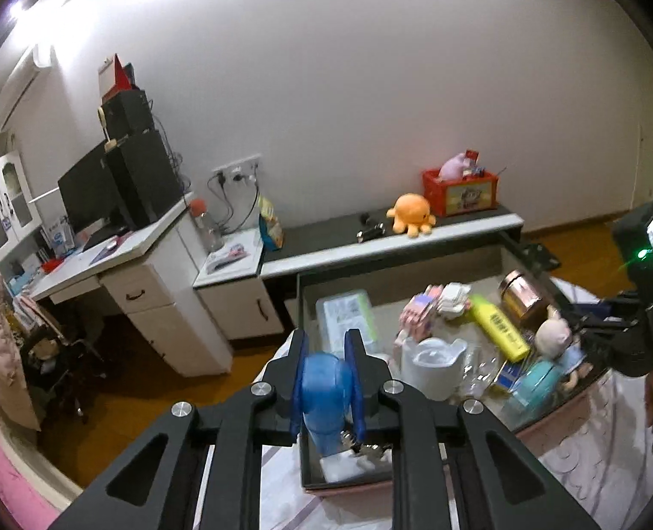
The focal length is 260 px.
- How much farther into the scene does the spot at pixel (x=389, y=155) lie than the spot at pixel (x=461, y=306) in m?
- 0.880 m behind.
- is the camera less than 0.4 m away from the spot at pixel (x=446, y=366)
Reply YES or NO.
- YES
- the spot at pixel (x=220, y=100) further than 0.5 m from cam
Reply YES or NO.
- YES
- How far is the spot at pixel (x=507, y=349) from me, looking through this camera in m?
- About 0.198 m.
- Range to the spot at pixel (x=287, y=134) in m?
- I'd say 1.055 m.
